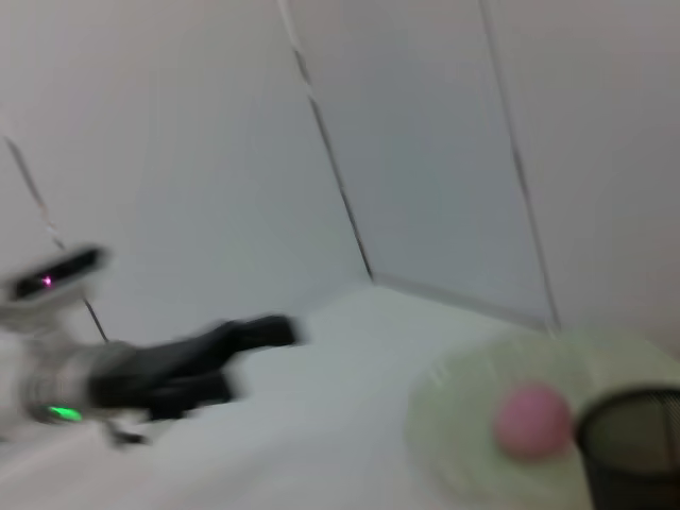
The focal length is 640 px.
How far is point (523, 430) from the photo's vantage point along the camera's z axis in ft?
1.651

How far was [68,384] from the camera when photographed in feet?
1.589

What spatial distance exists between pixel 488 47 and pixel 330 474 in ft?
1.374

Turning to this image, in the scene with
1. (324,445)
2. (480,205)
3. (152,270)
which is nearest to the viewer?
(324,445)

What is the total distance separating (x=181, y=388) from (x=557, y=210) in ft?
1.291

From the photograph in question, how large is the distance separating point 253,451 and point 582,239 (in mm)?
381

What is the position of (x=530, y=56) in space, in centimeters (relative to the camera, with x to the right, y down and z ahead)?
(16.3, -17.7, 57.6)

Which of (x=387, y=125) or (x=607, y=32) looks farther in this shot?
(x=387, y=125)

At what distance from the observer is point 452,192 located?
2.519 feet

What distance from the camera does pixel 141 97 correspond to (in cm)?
85.2

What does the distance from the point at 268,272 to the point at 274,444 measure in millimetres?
391

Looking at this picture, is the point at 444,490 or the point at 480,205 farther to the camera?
the point at 480,205

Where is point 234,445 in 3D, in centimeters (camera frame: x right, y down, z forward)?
(-11.5, 19.2, 65.7)

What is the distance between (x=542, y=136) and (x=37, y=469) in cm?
65.8

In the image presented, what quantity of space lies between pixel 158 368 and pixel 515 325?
1.398 feet

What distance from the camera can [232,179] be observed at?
93.2 cm

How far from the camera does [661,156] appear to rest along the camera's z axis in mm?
510

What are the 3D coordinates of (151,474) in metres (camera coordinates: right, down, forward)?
(-0.197, 0.220, 0.655)

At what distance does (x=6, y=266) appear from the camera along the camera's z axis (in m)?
0.818

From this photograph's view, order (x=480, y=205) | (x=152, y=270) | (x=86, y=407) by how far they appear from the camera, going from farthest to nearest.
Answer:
(x=152, y=270) > (x=480, y=205) > (x=86, y=407)

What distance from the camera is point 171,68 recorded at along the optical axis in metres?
0.863

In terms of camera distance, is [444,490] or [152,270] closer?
[444,490]

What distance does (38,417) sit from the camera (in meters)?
0.496
